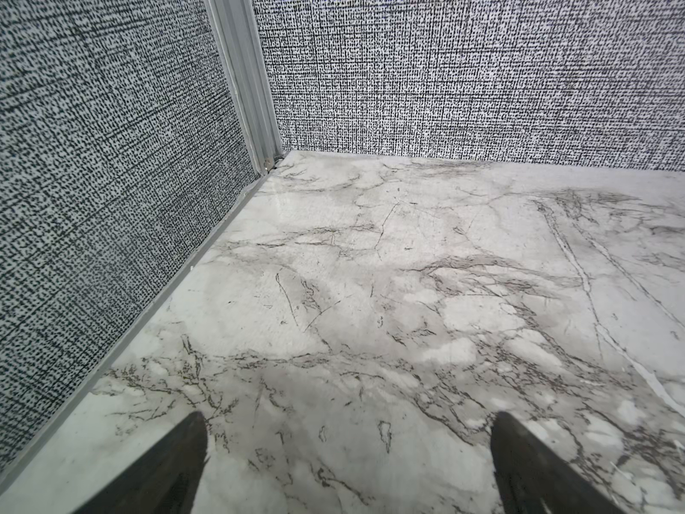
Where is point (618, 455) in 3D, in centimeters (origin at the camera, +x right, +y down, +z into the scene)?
(15.2, 10.2, 15.3)

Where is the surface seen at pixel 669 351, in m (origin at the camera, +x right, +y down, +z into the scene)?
(0.222, 0.060, 0.190)

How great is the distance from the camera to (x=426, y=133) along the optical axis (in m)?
0.425

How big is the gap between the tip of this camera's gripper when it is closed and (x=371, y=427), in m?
0.094

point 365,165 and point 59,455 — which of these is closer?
point 59,455

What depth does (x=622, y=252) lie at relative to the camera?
254 mm

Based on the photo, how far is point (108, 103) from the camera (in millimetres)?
269

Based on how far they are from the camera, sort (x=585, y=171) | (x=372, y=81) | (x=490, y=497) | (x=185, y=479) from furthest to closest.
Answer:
(x=372, y=81) > (x=585, y=171) > (x=490, y=497) > (x=185, y=479)

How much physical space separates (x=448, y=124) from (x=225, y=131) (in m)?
0.321

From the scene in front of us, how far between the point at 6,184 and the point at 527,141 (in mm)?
539

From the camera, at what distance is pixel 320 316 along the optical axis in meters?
0.233

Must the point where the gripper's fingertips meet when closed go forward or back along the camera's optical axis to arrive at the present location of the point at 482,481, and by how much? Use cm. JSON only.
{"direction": "forward", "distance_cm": 5.7}

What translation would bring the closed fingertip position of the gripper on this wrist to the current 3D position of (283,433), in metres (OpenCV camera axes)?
(-0.037, 0.049, 0.082)

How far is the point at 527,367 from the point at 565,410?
0.094ft

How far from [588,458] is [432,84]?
0.399 m

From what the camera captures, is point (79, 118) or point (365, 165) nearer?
point (79, 118)

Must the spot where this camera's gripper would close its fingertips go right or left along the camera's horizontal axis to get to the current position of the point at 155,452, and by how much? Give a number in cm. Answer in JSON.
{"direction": "left", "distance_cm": 4.8}

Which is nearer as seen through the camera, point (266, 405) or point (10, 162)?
point (266, 405)

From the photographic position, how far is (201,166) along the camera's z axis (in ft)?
1.261

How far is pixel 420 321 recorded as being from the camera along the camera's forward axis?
22.2 cm

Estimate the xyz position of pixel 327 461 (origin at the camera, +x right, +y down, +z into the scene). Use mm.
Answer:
(-9, 110, 163)

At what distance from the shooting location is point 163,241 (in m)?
0.337

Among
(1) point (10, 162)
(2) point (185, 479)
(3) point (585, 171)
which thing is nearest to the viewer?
(2) point (185, 479)

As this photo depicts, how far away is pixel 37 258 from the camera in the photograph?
229mm

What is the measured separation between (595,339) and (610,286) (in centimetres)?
5.8

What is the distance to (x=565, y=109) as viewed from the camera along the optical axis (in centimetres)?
36.6
